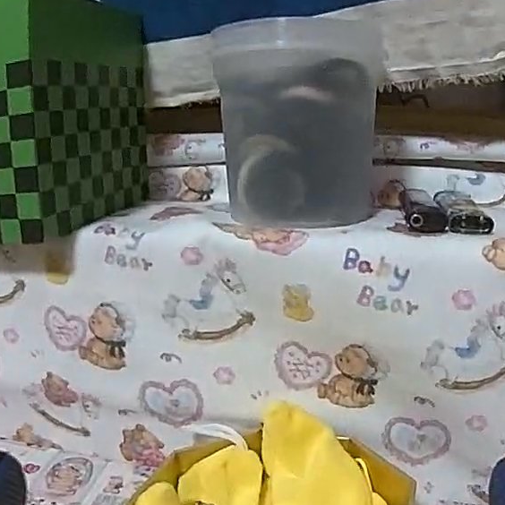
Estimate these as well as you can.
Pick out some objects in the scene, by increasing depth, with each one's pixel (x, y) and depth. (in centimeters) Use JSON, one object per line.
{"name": "translucent plastic container", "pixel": [298, 95], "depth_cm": 25.2}
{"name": "black key fob", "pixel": [422, 214], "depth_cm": 25.7}

